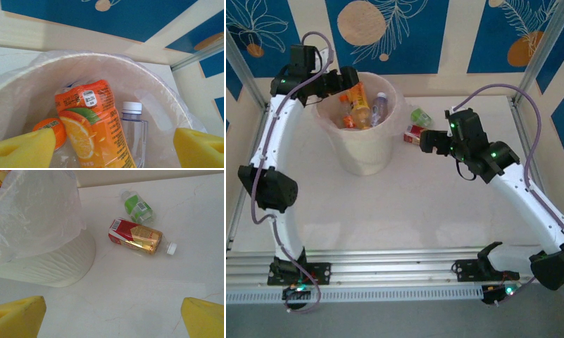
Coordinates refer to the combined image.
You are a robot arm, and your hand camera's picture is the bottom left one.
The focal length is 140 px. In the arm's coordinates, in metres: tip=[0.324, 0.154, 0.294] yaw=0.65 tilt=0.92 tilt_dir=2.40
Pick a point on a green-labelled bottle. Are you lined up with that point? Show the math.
Green-labelled bottle: pixel (137, 206)
Going straight down, the gripper lands at: (137, 313)
Error right in the picture: about 0.024 m
Error up in the picture: about 0.282 m
Picture right, in the arm's axes = (cos(yaw), sin(yaw)) = (cos(0.65), sin(0.65)) = (0.796, 0.605)
Picture up, in the arm's axes = (-sin(yaw), cos(yaw)) = (-0.605, 0.796)
Move = error right * picture right + error up * picture up = 0.024 * (0.796, 0.605) + 0.282 * (-0.605, 0.796) = (-0.152, 0.239) m
Target = tip + move = (0.324, 0.154) + (-0.152, 0.239) = (0.172, 0.393) m
Distance to move = sqrt((-0.152)^2 + 0.239^2) = 0.283 m
Lined up (within 0.02 m)? 0.283 >= 0.02, so no
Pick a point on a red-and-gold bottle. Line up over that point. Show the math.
Red-and-gold bottle: pixel (136, 236)
Going straight down, the gripper lands at: (137, 313)
Error right in the picture: about 0.014 m
Error up in the picture: about 0.180 m
Picture right, in the arm's axes = (cos(yaw), sin(yaw)) = (cos(0.65), sin(0.65)) = (0.796, 0.605)
Picture up, in the arm's axes = (-sin(yaw), cos(yaw)) = (-0.605, 0.796)
Move = error right * picture right + error up * picture up = 0.014 * (0.796, 0.605) + 0.180 * (-0.605, 0.796) = (-0.098, 0.152) m
Target = tip + move = (0.324, 0.154) + (-0.098, 0.152) = (0.226, 0.306) m
Distance to move = sqrt((-0.098)^2 + 0.152^2) = 0.181 m
Lined up before moving (within 0.02 m)? 0.181 >= 0.02, so no
